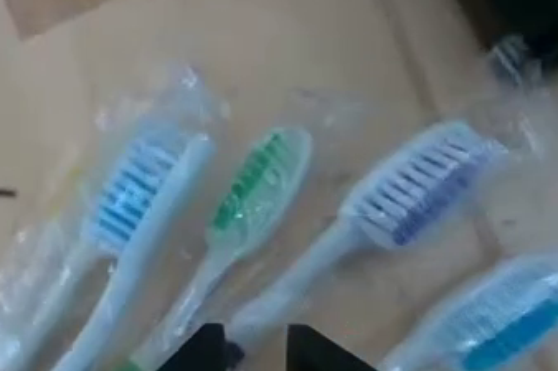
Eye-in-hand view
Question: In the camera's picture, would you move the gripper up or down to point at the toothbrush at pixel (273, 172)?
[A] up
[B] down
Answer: [A]

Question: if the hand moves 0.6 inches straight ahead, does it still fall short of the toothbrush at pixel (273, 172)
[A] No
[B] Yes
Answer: [B]

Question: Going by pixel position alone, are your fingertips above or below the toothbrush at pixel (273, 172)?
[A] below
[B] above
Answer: [A]

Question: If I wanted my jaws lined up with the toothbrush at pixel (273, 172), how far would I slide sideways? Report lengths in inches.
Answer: 0.2 inches right

